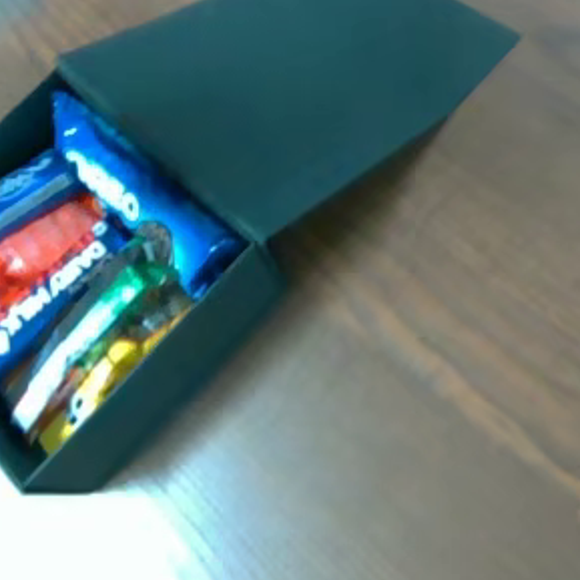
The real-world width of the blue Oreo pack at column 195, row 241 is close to 3.6 cm.
